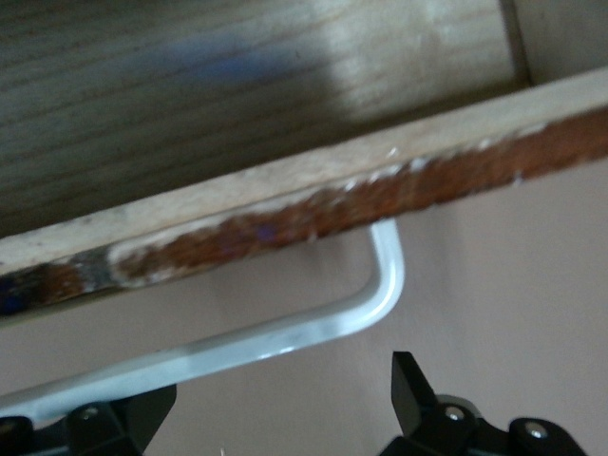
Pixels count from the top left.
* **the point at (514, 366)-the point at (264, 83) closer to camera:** The point at (264, 83).
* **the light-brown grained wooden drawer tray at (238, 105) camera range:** 23.3 centimeters.
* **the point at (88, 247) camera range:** 11.2 centimeters.
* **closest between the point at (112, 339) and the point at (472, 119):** The point at (472, 119).
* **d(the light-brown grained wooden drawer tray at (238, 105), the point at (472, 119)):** 15.6 centimeters.
